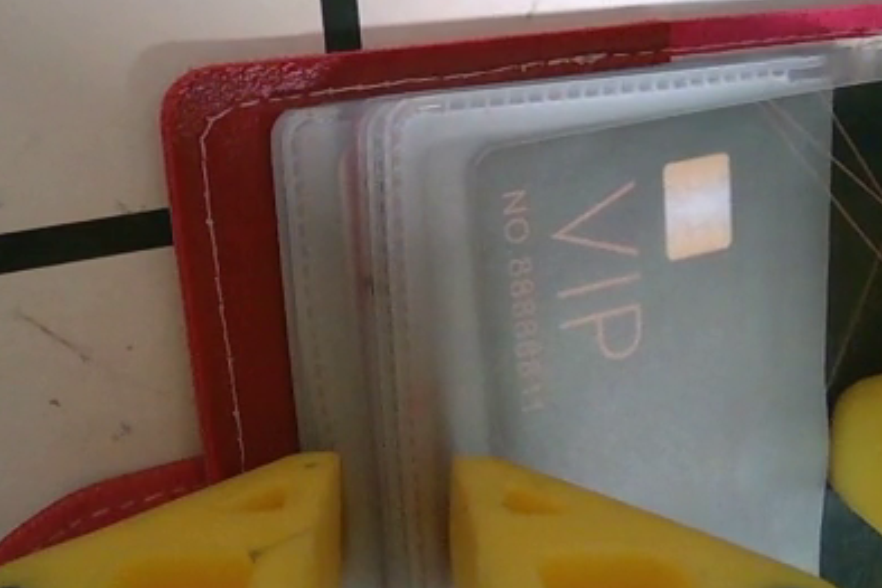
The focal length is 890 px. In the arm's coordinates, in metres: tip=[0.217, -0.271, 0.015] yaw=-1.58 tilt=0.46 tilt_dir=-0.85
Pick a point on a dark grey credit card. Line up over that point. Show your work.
Dark grey credit card: pixel (679, 307)
Going straight down, the gripper lands at: (396, 497)
Gap right in the picture ≈ 0.034 m
Gap up in the picture ≈ 0.017 m
Picture right, in the arm's axes = (cos(yaw), sin(yaw)) = (cos(-1.58), sin(-1.58)) = (-0.009, -1.000)
Picture up, in the arm's axes = (-sin(yaw), cos(yaw)) = (1.000, -0.009)
Move = gap right × picture right + gap up × picture up = 0.034 × (-0.009, -1.000) + 0.017 × (1.000, -0.009) = (0.017, -0.034) m
New position = tip + move = (0.217, -0.271) + (0.017, -0.034) = (0.234, -0.305) m
Length of the move = √(0.017² + (-0.034)²) = 0.038 m
Lined up before moving (within 0.02 m)? 0.038 ≥ 0.02, so no
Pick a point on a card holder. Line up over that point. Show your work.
Card holder: pixel (220, 282)
Going straight down, the gripper lands at: (396, 497)
Gap right in the picture ≈ -0.017 m
Gap up in the picture ≈ 0.024 m
Picture right, in the arm's axes = (cos(yaw), sin(yaw)) = (cos(-1.58), sin(-1.58)) = (-0.009, -1.000)
Picture up, in the arm's axes = (-sin(yaw), cos(yaw)) = (1.000, -0.009)
Move = gap right × picture right + gap up × picture up = -0.017 × (-0.009, -1.000) + 0.024 × (1.000, -0.009) = (0.024, 0.017) m
New position = tip + move = (0.217, -0.271) + (0.024, 0.017) = (0.241, -0.254) m
Length of the move = √(0.024² + 0.017²) = 0.029 m
Lined up before moving (within 0.02 m)? 0.029 ≥ 0.02, so no
